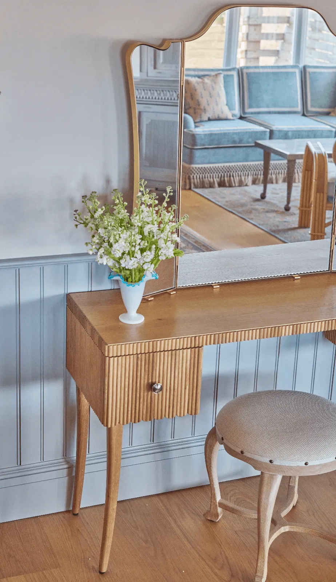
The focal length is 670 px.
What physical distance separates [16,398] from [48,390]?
11 centimetres

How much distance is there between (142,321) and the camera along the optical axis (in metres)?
1.95

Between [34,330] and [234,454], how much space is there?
745 mm

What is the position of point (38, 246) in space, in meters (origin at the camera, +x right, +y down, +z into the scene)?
(-0.41, -0.14, 2.09)

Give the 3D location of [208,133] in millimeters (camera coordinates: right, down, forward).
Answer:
(126, -489, 2064)

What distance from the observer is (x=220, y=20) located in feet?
6.62

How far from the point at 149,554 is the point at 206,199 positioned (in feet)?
3.81

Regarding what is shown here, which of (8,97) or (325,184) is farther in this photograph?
(325,184)

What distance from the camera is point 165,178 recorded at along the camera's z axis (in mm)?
2049

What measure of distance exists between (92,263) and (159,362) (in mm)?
447

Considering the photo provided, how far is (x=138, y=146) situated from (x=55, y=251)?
16.6 inches

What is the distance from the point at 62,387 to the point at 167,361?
52 centimetres

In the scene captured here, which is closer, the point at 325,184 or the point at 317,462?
the point at 317,462

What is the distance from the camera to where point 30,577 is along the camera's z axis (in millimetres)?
2031

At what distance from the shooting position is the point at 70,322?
2.12m

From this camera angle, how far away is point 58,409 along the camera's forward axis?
7.43 feet

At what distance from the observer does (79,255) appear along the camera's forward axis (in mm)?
2133

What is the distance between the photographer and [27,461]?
227 cm

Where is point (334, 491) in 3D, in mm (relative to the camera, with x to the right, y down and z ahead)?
(632, 762, 2531)

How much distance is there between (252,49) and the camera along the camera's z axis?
2.06m
